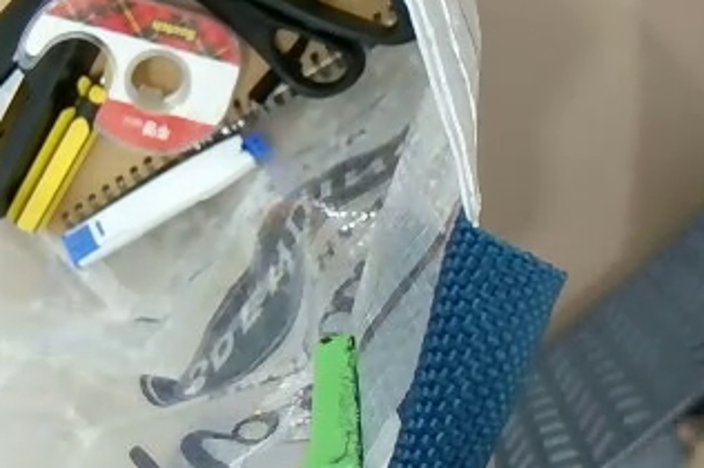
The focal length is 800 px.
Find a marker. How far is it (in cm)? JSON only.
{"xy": [199, 179], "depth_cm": 33.7}
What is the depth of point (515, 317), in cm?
8.8
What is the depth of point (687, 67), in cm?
35.1
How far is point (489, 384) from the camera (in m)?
0.089
